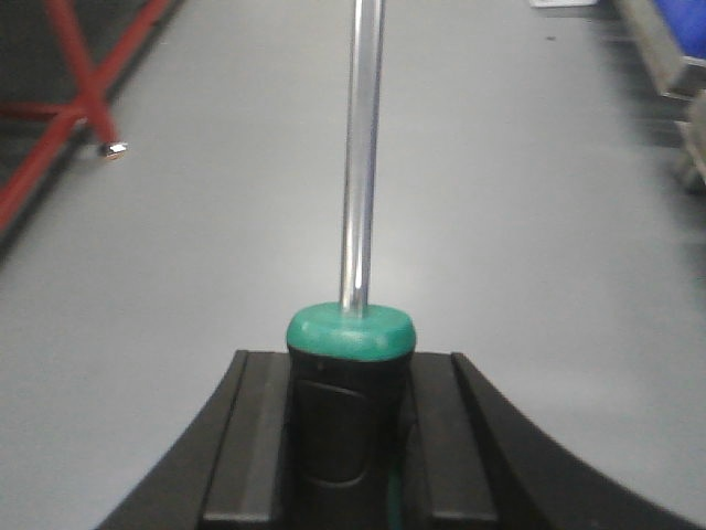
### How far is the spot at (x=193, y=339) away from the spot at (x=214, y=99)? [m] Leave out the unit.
0.983

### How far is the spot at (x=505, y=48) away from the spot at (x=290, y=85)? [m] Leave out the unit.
0.898

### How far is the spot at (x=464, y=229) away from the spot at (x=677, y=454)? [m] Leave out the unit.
0.735

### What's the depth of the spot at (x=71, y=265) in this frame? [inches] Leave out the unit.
57.5

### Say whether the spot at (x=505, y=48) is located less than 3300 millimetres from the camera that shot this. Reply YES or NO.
YES

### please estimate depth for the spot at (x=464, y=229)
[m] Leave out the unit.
1.576

